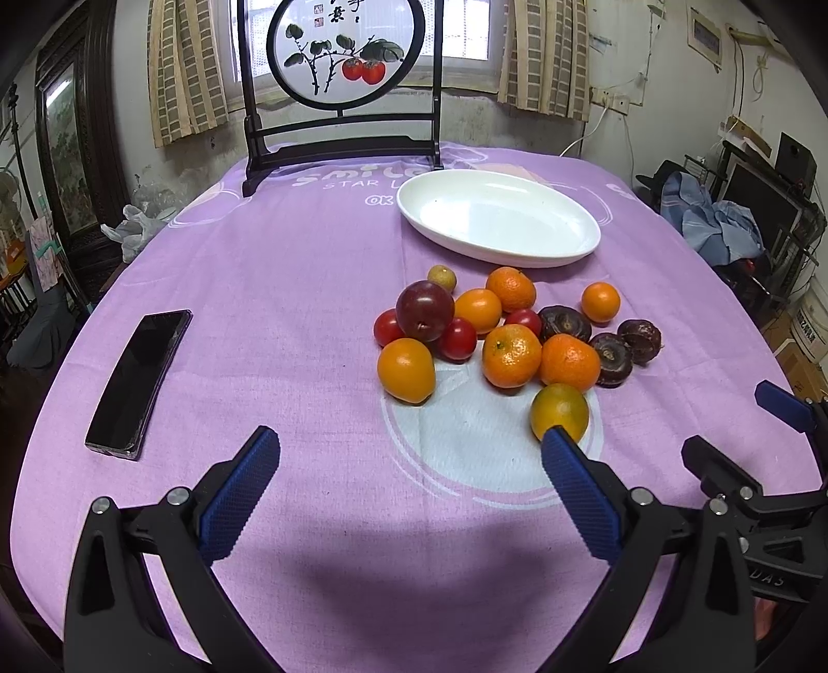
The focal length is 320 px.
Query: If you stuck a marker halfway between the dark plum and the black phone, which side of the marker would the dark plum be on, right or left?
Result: Right.
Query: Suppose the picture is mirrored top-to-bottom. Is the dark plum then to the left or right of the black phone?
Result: Right.
